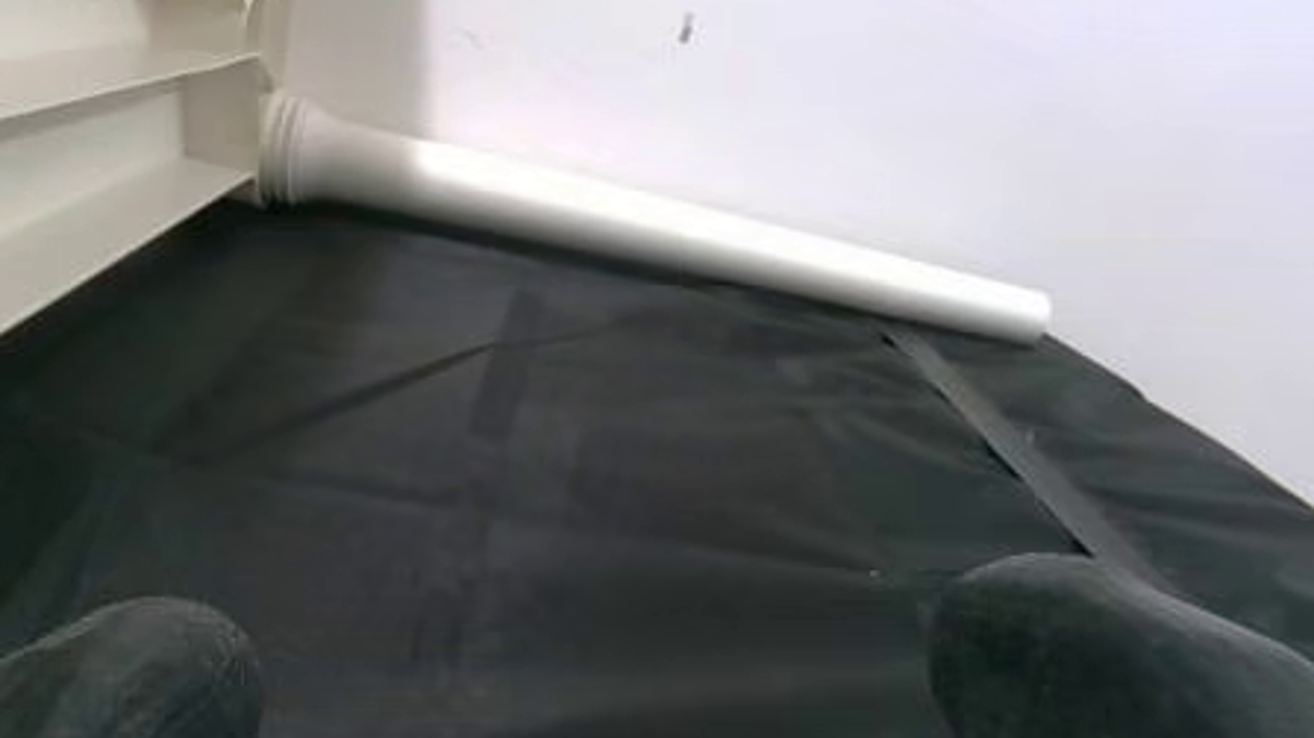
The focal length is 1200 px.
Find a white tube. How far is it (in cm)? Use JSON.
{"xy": [321, 154], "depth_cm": 54.7}
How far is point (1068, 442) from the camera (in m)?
0.417
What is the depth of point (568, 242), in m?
0.547
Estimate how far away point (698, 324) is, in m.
0.475
